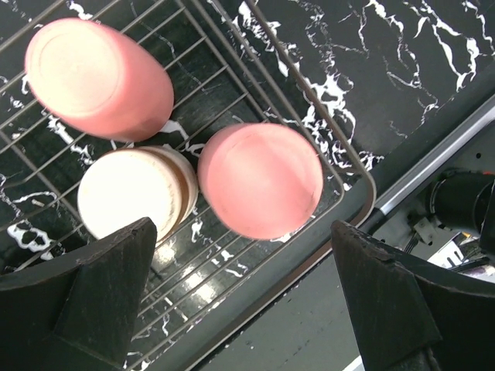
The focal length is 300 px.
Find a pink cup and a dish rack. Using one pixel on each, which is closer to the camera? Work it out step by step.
Pink cup: at (260, 173), depth: about 15.1 cm
Dish rack: at (226, 85), depth: about 29.4 cm
Compare the depths: 15.1 < 29.4
Closer: pink cup
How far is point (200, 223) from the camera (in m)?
0.309
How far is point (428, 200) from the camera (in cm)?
32.4
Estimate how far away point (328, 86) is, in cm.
30.6
